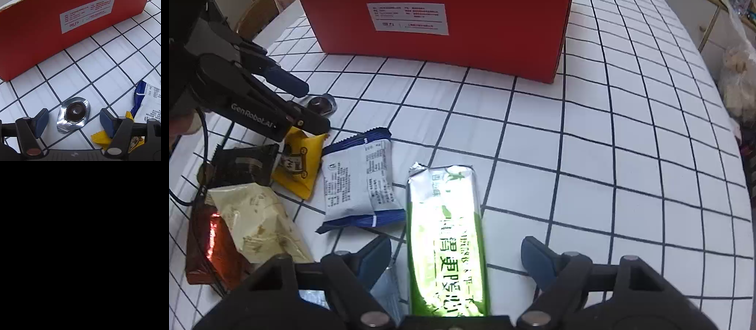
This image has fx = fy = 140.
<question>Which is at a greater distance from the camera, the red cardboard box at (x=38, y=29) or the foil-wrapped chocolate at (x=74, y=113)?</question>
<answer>foil-wrapped chocolate</answer>
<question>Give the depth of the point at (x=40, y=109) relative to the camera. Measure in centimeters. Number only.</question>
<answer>17.2</answer>
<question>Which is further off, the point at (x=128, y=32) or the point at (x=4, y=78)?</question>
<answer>point at (x=128, y=32)</answer>
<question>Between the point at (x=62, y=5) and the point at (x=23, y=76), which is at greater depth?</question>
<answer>point at (x=23, y=76)</answer>
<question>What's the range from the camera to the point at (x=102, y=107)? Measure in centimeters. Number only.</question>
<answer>17.2</answer>
